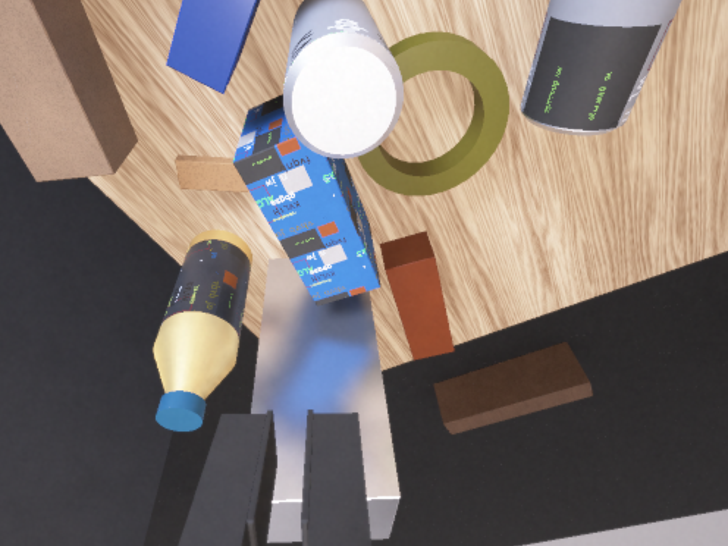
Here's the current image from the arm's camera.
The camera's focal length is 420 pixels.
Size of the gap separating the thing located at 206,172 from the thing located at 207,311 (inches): 1.8
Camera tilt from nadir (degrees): 41
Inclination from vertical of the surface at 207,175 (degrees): 90
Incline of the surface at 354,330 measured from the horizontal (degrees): 90
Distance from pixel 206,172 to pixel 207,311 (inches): 4.4
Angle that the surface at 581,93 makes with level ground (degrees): 28
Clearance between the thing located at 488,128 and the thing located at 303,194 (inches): 0.5
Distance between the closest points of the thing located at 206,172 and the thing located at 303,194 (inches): 0.5
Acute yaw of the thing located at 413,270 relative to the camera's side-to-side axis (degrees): 75
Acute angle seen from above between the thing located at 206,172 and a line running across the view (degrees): 8
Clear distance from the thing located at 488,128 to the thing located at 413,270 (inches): 2.0
